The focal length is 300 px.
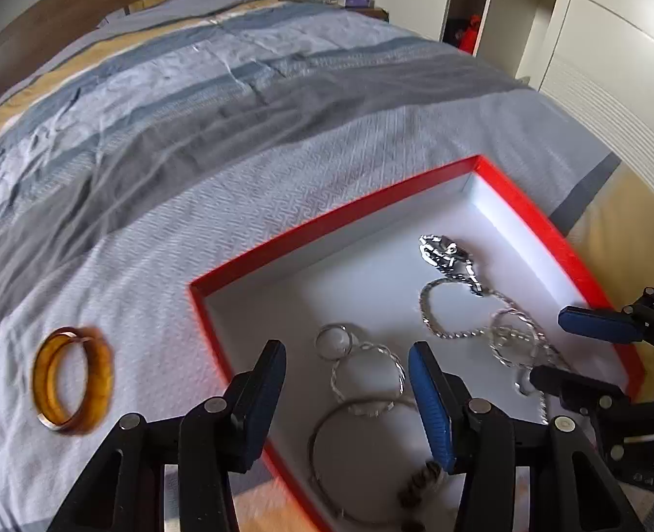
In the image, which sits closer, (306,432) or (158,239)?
(306,432)

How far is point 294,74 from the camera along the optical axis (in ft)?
1.128

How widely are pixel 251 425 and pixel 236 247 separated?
0.132 metres

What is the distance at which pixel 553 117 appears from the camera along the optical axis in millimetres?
318

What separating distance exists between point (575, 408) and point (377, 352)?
0.369 feet

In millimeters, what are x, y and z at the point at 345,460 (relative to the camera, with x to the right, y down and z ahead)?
(8, 94, 124)

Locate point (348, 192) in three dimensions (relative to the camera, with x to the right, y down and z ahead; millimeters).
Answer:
(15, -52, 208)

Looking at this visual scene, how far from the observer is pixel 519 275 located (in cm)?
17.8

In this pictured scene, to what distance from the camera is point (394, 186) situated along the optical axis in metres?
0.165

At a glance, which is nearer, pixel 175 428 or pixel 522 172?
pixel 175 428

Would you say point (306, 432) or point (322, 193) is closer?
point (306, 432)

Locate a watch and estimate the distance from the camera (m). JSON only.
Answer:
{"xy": [448, 252], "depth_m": 0.173}

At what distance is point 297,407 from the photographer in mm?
137

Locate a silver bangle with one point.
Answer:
[326,455]

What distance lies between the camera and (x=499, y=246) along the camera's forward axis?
19.0 centimetres

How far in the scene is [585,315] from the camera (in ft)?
0.414

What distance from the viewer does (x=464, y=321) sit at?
16.2 cm

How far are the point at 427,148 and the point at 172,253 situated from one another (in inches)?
8.73

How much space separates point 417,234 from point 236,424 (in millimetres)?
159

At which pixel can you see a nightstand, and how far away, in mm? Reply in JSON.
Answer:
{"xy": [377, 13], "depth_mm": 1182}
